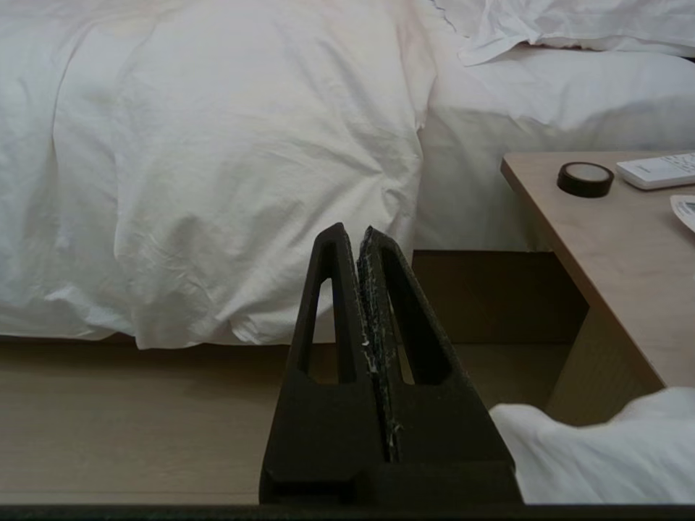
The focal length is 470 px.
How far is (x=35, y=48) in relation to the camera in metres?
0.644

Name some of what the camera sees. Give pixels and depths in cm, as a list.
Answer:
- white cloth (655, 449): 23.7 cm

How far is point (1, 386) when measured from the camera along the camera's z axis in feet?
2.877

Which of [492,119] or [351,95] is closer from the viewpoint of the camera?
[351,95]

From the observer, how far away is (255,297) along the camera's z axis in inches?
22.80

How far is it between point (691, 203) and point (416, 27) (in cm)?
39.6

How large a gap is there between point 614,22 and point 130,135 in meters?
0.693

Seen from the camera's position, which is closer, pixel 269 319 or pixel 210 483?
pixel 269 319

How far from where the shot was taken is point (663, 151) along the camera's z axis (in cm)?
62.1

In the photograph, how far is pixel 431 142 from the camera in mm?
641

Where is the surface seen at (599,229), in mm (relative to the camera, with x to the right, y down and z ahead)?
(243, -30, 466)

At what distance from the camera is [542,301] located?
3.151 ft

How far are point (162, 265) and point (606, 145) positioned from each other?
0.595 m

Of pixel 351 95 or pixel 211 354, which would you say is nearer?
pixel 351 95

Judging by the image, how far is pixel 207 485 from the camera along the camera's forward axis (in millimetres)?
748

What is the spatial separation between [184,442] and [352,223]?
52.2cm

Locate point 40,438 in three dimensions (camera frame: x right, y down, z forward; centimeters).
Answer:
(-54.6, 31.5, 80.1)

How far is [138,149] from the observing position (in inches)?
21.95
